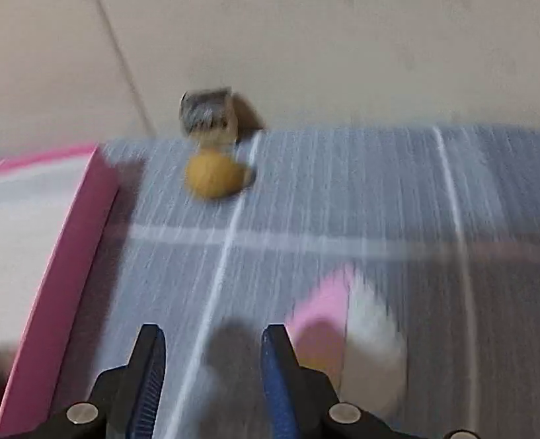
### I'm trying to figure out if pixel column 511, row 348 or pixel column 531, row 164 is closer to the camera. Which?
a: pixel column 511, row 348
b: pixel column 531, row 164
a

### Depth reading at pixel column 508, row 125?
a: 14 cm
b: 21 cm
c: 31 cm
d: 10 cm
b

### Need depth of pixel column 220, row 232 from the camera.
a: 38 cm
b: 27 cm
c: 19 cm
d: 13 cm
c

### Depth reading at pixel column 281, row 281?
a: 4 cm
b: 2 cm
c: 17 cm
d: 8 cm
c

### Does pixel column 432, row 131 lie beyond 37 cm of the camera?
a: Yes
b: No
b

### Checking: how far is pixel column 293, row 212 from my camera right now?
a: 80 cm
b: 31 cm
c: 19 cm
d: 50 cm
c

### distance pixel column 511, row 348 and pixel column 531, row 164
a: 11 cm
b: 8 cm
a

